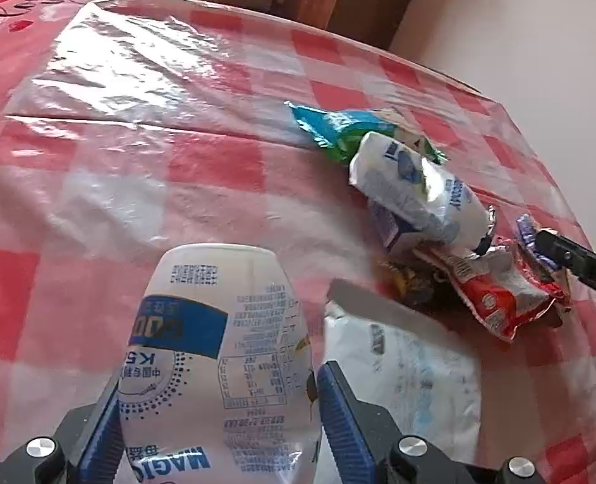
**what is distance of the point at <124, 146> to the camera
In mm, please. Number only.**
210

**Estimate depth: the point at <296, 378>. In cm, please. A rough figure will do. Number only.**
11

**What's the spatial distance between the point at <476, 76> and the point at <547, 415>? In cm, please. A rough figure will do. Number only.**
114

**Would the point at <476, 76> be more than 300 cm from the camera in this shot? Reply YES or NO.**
NO

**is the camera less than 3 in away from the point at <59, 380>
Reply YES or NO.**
NO

